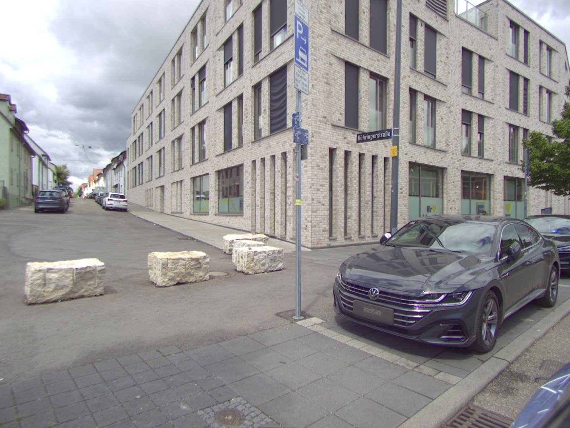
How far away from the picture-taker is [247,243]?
29.1 ft

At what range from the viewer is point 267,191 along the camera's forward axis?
15.1 metres

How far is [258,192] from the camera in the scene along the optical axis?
15.9 meters

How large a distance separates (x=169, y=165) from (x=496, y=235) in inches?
1119

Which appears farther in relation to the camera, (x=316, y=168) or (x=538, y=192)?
(x=538, y=192)

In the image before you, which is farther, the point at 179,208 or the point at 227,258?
the point at 179,208

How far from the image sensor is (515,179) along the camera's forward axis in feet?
82.6

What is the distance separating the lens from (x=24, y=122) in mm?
34358

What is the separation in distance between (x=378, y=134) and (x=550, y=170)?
387 inches

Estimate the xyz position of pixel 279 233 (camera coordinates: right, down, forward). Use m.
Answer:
(-0.26, 0.77, 14.39)

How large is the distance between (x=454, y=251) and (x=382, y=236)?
4.60 ft

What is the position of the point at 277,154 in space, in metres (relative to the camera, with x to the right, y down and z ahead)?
(-0.32, -2.33, 14.45)

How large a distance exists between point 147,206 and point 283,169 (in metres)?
27.1

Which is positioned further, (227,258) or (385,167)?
(385,167)

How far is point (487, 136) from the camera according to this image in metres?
22.0

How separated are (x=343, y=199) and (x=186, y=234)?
21.8 feet

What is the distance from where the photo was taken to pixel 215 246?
36.7 feet

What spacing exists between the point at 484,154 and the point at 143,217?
859 inches

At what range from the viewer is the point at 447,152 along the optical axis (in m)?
19.1

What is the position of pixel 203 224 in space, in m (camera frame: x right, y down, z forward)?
(-4.38, 0.54, 18.72)

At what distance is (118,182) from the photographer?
62.5 metres

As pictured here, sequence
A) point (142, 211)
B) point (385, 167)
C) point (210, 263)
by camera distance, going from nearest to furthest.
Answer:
1. point (210, 263)
2. point (385, 167)
3. point (142, 211)

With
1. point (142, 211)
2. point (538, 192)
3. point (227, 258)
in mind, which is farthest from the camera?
point (142, 211)
